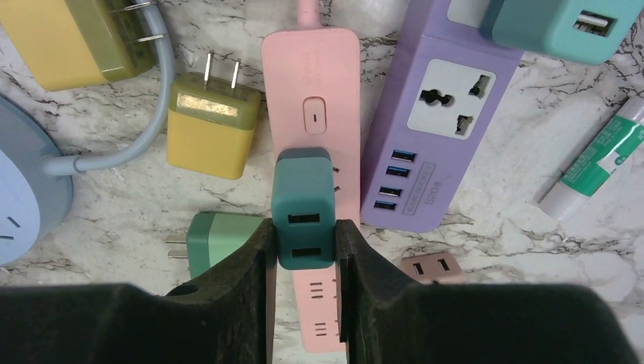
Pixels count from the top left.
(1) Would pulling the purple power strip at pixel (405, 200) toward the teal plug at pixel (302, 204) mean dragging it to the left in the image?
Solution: yes
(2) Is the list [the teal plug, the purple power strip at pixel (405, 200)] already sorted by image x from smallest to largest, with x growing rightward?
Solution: yes
